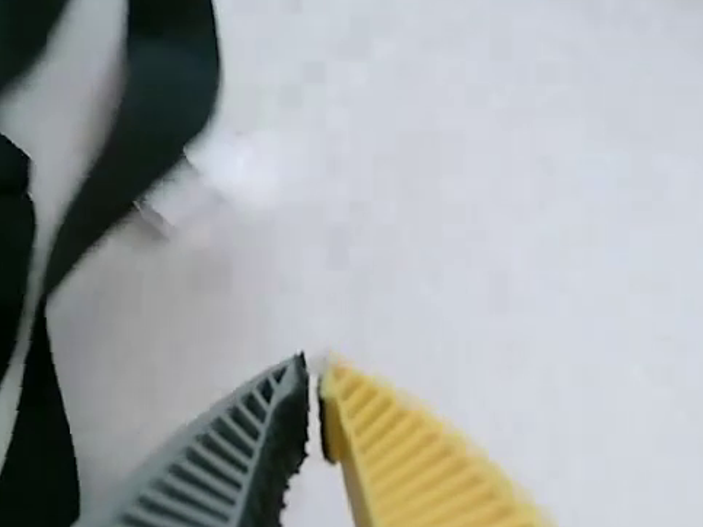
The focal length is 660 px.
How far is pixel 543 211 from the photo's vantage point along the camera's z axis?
0.689ft

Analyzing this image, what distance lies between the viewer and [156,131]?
0.222m

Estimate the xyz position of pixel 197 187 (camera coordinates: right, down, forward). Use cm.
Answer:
(-5.4, -2.7, 22.7)

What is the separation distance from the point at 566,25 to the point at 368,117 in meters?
0.075

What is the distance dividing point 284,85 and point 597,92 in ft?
0.351

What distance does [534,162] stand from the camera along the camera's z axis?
0.215m

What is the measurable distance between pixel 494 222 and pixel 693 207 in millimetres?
61

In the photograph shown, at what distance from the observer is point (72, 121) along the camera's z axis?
0.757ft

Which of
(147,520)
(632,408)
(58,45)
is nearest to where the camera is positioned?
(147,520)

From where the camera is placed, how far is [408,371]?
0.203 m

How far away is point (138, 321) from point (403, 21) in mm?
139

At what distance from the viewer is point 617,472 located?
0.623 feet

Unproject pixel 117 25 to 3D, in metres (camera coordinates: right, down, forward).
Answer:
(-0.085, -0.086, 0.236)

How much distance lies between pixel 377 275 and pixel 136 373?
85 millimetres

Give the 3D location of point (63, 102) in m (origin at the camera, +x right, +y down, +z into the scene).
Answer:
(-0.102, -0.057, 0.233)

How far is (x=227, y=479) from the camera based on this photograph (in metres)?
0.094

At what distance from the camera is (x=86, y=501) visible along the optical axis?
0.206m

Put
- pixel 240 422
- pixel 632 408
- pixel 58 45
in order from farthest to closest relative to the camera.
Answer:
pixel 58 45 → pixel 632 408 → pixel 240 422

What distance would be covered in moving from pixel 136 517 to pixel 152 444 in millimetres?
130

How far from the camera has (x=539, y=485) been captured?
191 mm

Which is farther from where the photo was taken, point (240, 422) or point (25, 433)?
point (25, 433)

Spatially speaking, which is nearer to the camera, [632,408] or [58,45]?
[632,408]

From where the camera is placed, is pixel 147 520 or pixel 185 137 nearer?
pixel 147 520
